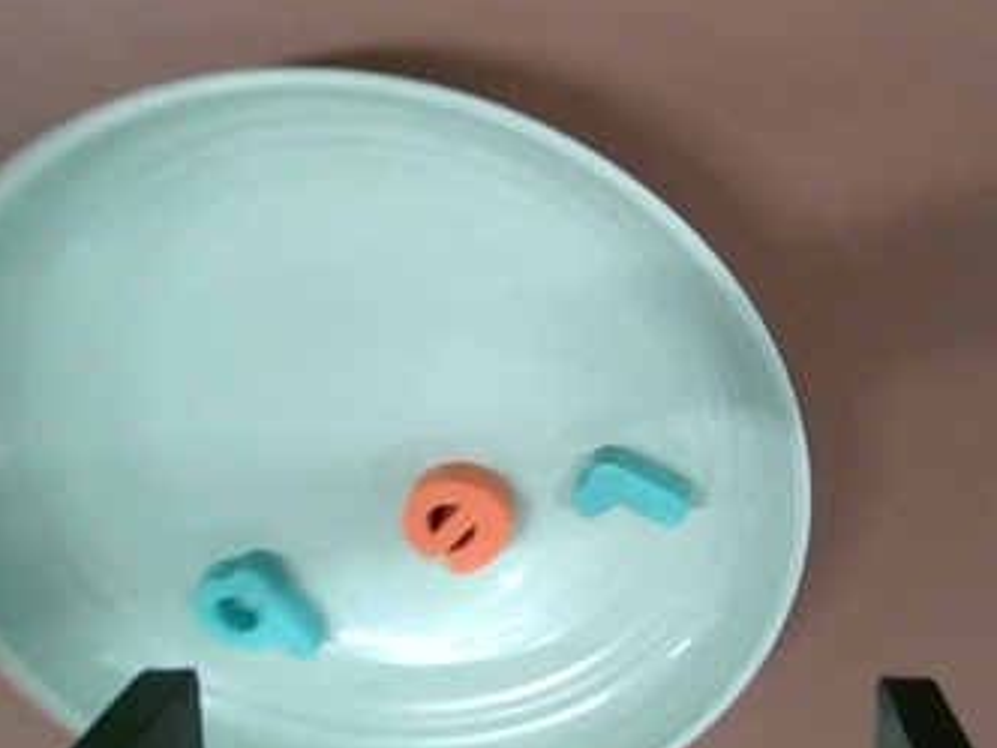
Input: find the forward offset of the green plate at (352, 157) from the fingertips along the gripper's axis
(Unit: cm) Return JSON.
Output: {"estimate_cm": 8}
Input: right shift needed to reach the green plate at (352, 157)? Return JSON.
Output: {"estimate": false}
